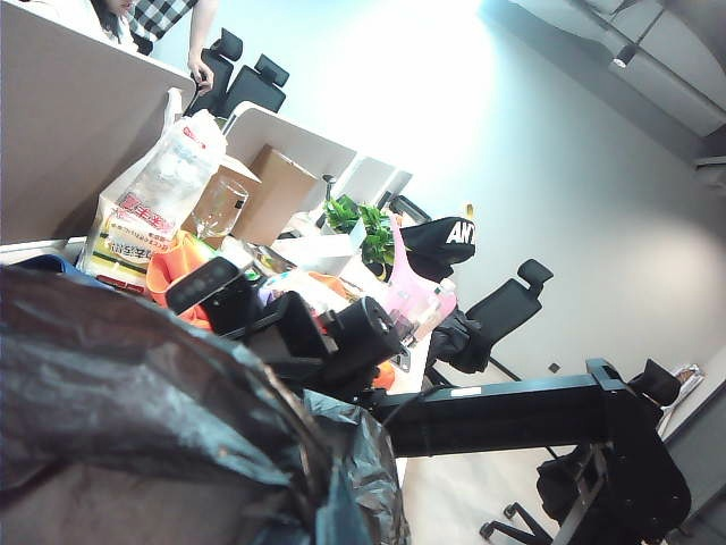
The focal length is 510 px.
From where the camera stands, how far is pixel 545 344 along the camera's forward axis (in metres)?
5.154

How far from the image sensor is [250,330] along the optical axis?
0.354 meters

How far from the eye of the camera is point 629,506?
0.371 m

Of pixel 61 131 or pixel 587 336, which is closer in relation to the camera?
pixel 61 131

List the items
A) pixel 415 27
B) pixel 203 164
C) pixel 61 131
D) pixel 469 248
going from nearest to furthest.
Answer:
1. pixel 61 131
2. pixel 203 164
3. pixel 469 248
4. pixel 415 27

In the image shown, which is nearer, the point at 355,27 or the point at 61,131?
the point at 61,131

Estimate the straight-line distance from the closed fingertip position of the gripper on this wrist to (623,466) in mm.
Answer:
351

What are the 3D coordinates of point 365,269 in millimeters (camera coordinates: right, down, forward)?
(-27, -17, 2045)

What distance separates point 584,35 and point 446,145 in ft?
4.774

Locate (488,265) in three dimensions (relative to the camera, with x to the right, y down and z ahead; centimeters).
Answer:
(114.6, -8.7, 509.7)

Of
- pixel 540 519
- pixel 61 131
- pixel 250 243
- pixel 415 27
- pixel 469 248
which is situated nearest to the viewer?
pixel 61 131

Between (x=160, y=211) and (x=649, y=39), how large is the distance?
406.4cm

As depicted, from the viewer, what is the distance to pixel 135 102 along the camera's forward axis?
0.764m

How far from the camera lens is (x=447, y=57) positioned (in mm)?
4846

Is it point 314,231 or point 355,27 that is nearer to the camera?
point 314,231

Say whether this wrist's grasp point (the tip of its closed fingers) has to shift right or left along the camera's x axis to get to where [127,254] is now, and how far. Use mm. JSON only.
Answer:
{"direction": "left", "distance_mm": 362}

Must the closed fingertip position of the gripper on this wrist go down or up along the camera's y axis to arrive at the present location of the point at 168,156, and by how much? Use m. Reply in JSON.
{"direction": "up", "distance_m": 0.225}

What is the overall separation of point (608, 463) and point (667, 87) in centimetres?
487.3

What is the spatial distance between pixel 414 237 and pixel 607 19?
2.817 m

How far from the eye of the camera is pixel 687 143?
4802 mm

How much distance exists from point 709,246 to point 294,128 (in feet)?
16.132

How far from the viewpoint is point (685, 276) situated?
497.5 cm

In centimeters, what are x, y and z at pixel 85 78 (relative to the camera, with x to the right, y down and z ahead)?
(-36.3, -24.6, 65.3)

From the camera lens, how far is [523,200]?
498.9cm

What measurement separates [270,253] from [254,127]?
0.998ft

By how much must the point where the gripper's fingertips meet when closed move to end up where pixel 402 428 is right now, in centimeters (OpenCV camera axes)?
(3.4, 9.3, 34.1)

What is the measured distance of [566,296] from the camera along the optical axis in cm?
508.1
